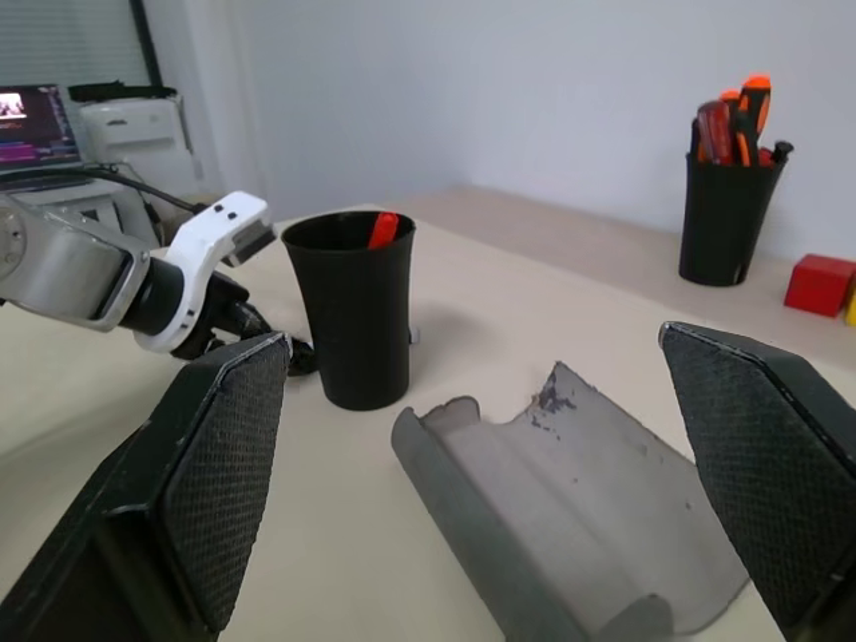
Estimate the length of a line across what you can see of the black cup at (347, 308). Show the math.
Actual size: about 12.7 cm
Edges: (347, 211), (347, 408)
Size in the image = 408 - 211 = 197 px
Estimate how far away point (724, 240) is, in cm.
46.8
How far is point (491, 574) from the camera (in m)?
0.213
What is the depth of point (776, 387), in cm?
7.0
